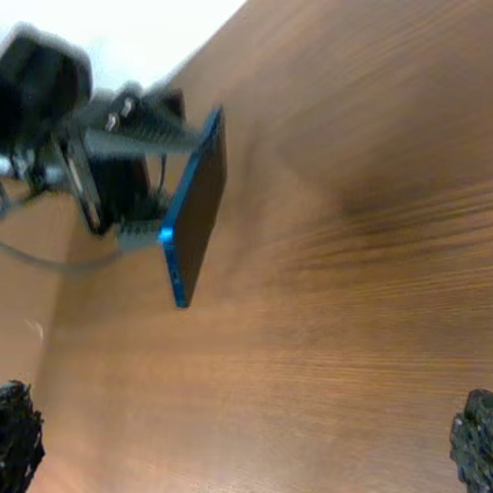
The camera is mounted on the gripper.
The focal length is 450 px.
How far away along the pointing direction is the phone from the gripper fingertips in centimetres? Leave out the unit.
Answer:
18.7
How much do the fingers need to go left or right to get in line with the phone in centimetres? Leave out the unit. Use signs: + is left.
Answer:
3.9
